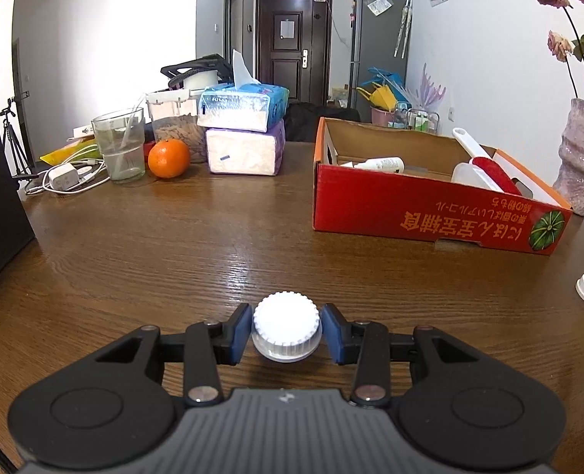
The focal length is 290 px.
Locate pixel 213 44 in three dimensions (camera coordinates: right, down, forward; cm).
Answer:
(-81.6, -202.3, 243.2)

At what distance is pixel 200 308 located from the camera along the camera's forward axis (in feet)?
0.65

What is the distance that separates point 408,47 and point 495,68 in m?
1.67

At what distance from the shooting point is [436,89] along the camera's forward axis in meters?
1.72

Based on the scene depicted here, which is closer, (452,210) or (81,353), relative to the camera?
(81,353)

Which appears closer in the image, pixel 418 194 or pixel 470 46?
pixel 418 194

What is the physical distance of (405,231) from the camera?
272mm

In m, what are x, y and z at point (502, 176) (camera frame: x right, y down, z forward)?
(0.281, -0.081, 0.300)

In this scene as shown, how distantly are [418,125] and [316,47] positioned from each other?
10.069 ft

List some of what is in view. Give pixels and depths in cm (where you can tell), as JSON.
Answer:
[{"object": "white cap", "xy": [287, 329], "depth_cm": 13.1}, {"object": "glass", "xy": [120, 149]}, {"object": "wooden table", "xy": [175, 245], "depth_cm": 26.1}]

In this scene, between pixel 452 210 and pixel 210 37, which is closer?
pixel 452 210

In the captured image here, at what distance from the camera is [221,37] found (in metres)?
2.61

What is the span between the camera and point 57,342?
0.15 m

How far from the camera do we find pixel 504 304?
20.2 centimetres

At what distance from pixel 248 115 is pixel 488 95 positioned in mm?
1414

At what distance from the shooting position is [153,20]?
1866 mm

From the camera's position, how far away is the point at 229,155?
0.38 metres

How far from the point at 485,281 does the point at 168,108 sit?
1.574 ft
